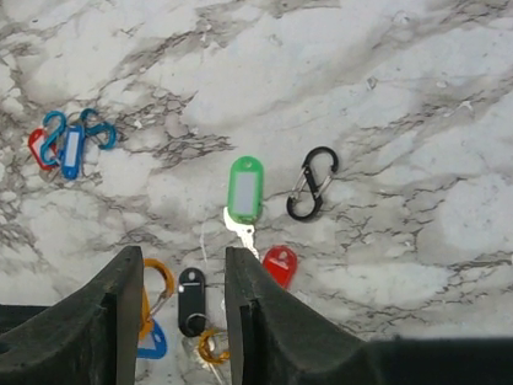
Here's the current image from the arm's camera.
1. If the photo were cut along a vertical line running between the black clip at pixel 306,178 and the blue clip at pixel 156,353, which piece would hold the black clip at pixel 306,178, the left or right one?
right
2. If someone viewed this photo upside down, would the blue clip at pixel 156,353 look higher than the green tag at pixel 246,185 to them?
yes
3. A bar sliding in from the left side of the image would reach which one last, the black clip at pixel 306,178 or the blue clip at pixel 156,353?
the black clip
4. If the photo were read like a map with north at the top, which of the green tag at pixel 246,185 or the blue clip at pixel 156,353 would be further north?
the green tag
